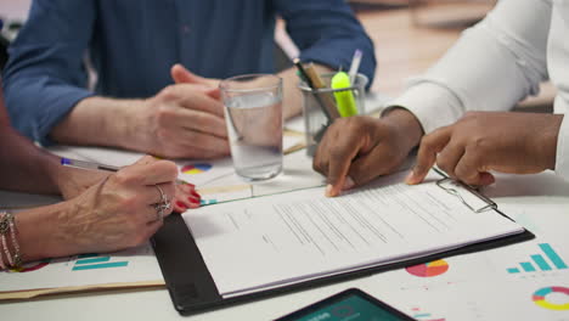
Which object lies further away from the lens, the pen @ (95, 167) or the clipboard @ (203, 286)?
The pen is the farther one.

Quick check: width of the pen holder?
Best guess: 8.2 cm.

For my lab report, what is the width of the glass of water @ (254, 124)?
I'd estimate 6.0 cm.

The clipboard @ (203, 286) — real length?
My estimate is 32.5 cm.

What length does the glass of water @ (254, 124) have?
I'd guess 11.7 cm.

